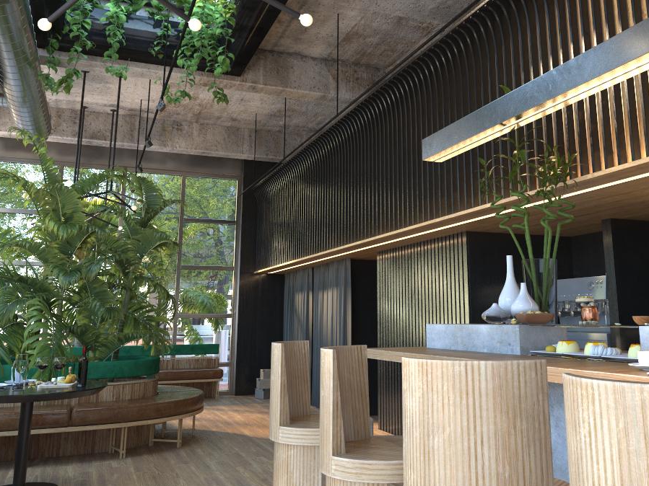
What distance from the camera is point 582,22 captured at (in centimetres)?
371

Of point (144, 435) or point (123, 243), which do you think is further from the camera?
point (123, 243)

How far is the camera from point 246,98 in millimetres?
9457

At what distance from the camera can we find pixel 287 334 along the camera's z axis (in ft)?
36.2

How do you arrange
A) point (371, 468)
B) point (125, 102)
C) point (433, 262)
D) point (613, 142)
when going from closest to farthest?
point (371, 468) < point (613, 142) < point (433, 262) < point (125, 102)

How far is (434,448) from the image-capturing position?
1.89 m

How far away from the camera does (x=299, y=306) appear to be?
10460 mm

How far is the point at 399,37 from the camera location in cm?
724

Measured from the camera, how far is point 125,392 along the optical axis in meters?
6.75

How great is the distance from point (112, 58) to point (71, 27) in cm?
70

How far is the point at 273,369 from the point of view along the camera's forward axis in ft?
11.3

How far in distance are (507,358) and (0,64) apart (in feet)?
17.3

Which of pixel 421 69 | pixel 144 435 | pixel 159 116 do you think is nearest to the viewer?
pixel 421 69

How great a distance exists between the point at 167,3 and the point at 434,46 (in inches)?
112

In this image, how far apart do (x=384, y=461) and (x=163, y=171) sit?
31.2 ft

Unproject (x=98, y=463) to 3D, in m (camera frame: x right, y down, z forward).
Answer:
(-1.98, 1.94, 6.09)

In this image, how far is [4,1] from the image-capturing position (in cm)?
447

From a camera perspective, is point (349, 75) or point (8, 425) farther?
point (349, 75)

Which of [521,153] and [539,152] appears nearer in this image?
[521,153]

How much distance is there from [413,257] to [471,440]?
5.08 metres

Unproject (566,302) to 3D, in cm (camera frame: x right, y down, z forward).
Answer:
(216, 54, 565)

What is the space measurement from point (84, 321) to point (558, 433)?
18.2 ft

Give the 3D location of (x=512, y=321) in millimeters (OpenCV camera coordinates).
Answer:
(1001, 416, 3392)
